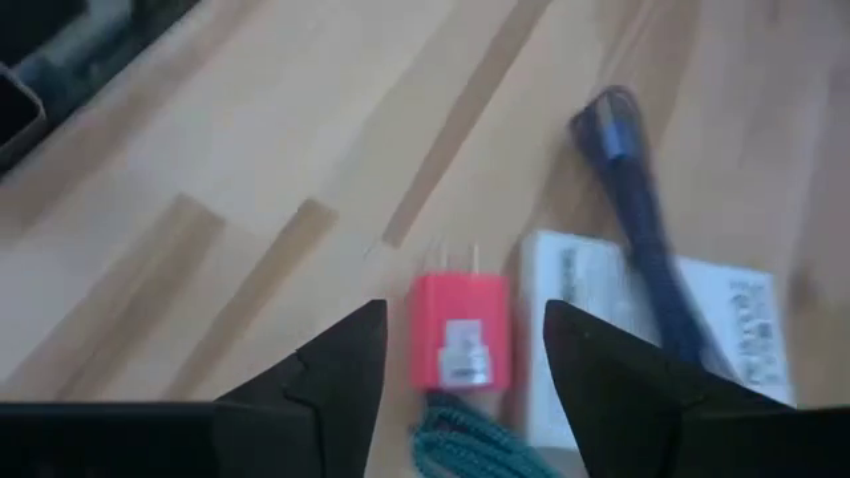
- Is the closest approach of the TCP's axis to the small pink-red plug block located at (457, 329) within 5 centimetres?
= yes
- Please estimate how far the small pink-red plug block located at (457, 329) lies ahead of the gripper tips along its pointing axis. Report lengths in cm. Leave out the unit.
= 2.9
